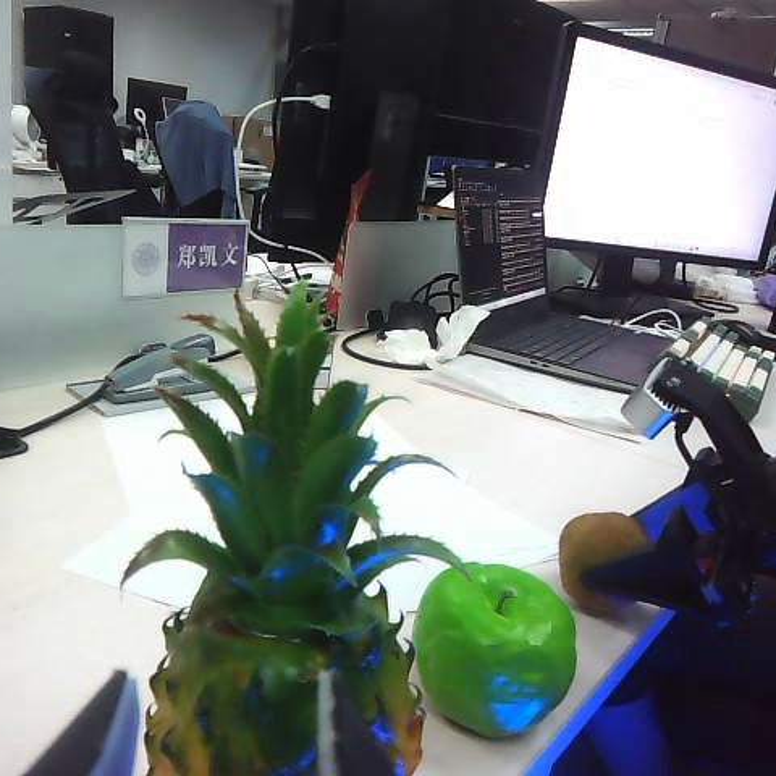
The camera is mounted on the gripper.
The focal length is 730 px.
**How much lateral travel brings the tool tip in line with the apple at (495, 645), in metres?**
From here, 0.097 m right.

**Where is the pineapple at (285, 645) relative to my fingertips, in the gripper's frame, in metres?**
Shift 0.004 m right, 0.099 m down and 0.095 m forward.

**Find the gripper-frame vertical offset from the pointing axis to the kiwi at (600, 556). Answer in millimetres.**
For the arm to point straight at the kiwi at (600, 556), its up/down shift in the gripper's frame is 227 mm down.

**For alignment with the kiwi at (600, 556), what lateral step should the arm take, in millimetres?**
My estimate is 190 mm right.

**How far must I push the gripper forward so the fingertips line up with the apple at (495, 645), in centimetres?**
17.3 cm more.

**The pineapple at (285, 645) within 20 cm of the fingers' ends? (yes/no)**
Yes.

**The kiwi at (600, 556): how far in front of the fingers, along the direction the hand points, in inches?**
The kiwi at (600, 556) is 11.0 in ahead.

